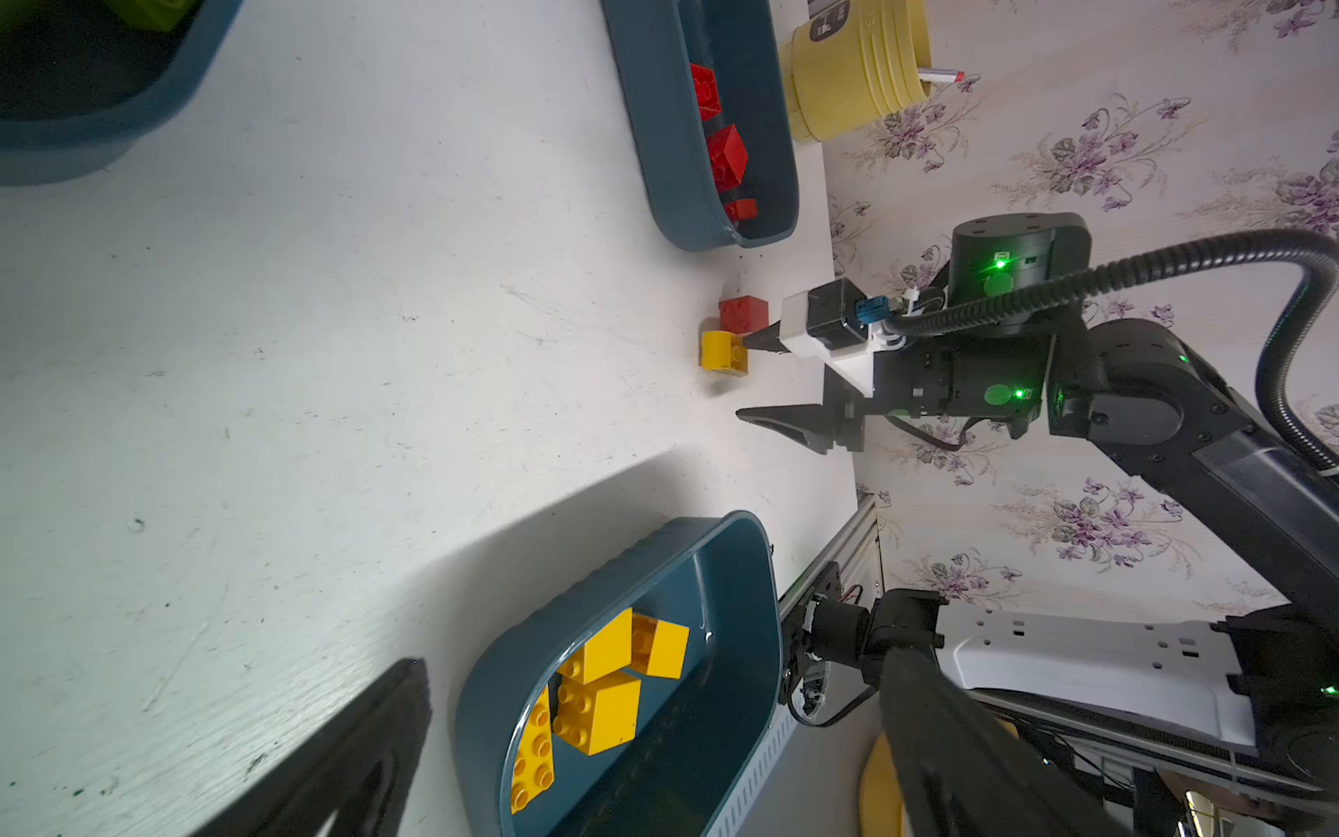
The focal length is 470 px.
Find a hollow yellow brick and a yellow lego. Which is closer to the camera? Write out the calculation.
Hollow yellow brick: at (657, 637), depth ≈ 31.0 cm
Yellow lego: at (597, 707), depth ≈ 26.8 cm
Compare the depths: 26.8 < 31.0
Closer to the camera: yellow lego
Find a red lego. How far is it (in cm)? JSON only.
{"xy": [727, 149], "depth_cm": 40.0}
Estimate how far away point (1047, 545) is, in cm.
68.6
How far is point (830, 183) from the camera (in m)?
0.763
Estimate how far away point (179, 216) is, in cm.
16.8
